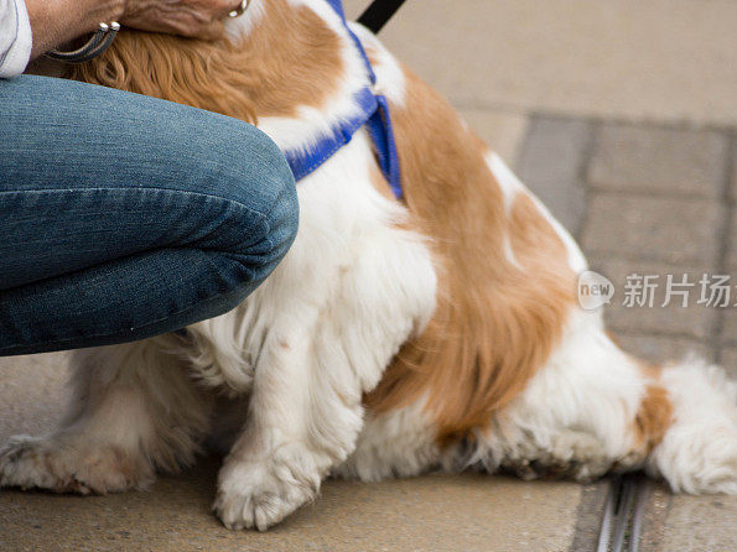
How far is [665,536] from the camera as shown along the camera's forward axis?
4.81 meters

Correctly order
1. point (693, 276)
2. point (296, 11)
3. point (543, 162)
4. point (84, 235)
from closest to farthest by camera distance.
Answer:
point (84, 235) → point (296, 11) → point (693, 276) → point (543, 162)

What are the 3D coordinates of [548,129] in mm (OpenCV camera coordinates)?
(700, -572, 9117)

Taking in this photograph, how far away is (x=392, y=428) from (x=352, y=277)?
23.5 inches

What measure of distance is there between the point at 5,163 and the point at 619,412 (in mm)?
1959

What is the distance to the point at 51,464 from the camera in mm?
4877

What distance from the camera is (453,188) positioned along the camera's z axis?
196 inches

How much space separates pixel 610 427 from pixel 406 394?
0.46 metres

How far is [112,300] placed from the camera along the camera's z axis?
4.03 meters

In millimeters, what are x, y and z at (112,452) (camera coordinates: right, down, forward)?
(-545, 375, 4964)

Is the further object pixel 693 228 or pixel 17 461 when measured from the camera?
pixel 693 228

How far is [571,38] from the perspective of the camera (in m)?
10.8

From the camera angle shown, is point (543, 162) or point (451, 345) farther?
point (543, 162)

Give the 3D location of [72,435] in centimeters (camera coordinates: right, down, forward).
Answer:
(-64, 34, 503)

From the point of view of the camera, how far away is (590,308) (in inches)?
211

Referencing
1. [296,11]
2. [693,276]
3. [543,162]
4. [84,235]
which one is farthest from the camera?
[543,162]

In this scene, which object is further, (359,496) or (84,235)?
(359,496)

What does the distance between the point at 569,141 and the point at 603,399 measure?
3891 millimetres

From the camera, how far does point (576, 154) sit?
8.76 meters

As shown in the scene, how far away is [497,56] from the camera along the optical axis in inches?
412

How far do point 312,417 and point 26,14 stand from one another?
4.29 feet

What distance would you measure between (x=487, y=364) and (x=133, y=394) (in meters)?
0.77

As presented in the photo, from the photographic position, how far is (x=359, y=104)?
4596 millimetres
